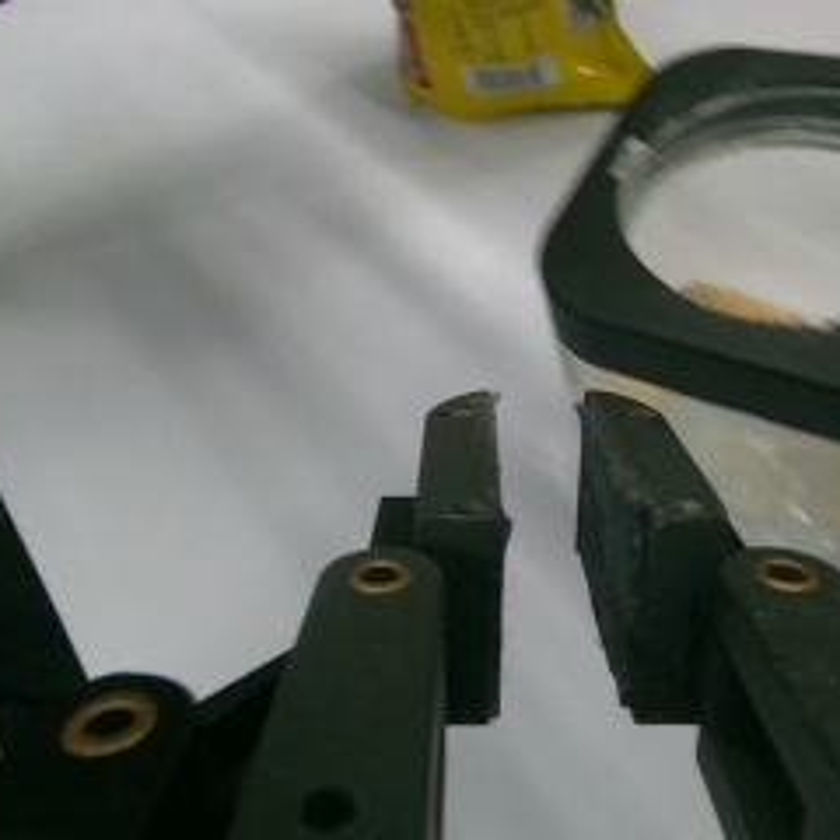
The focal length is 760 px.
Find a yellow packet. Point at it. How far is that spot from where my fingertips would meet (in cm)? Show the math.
Where the fingertips would meet: pixel (538, 463), depth ≈ 11.2 cm
Yellow packet: pixel (519, 54), depth ≈ 25.2 cm
Forward = object depth - fingertip depth = 25.2 - 11.2 = 14.0 cm
Right of the fingertips ≈ 0.5 cm
Down from the fingertips ≈ -12.8 cm
Total distance = √(forward² + right² + down²) = √(14.0² + 0.5² + (-12.8)²) = 19.0 cm
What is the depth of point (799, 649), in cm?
6.1
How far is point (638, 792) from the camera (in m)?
0.160
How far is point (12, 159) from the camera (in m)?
0.352
